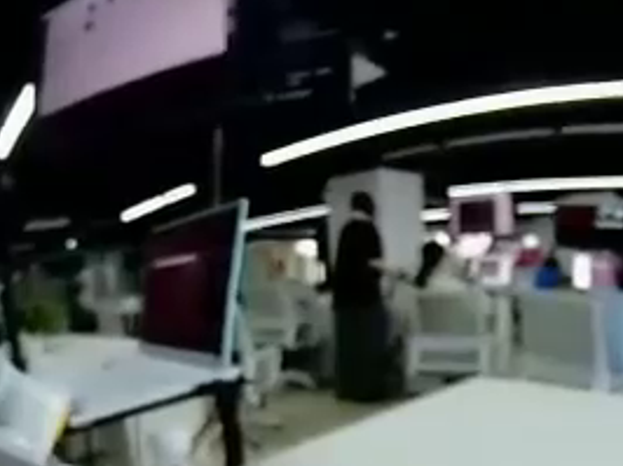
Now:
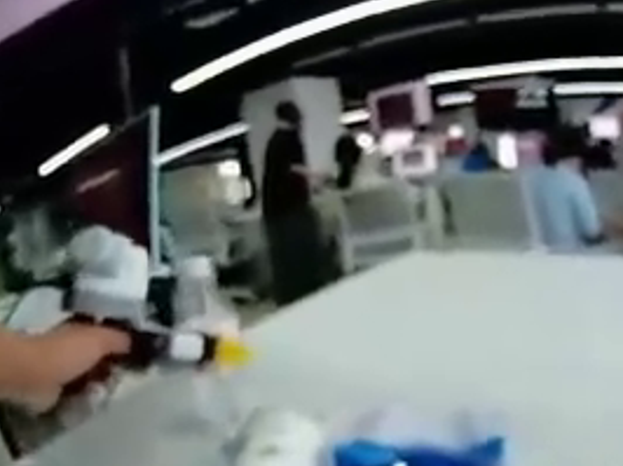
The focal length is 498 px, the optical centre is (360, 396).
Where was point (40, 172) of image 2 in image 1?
[122, 217]
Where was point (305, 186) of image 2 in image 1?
[378, 284]
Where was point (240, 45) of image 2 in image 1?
[332, 128]
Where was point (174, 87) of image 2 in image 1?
[263, 161]
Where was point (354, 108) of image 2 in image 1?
[436, 207]
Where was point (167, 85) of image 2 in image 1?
[257, 158]
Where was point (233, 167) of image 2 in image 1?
[310, 247]
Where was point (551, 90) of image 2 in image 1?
out of view
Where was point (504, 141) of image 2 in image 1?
[580, 261]
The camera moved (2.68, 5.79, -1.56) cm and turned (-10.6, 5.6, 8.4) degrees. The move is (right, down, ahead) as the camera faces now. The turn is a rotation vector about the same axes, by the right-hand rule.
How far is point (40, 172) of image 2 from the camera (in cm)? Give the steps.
Same point in image 1: (122, 217)
Lens distortion: too large to triangulate
Depth ≈ 393.1 cm
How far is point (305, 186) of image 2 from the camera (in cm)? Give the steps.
Same point in image 1: (378, 284)
Lens distortion: too large to triangulate
Depth ≈ 322.1 cm
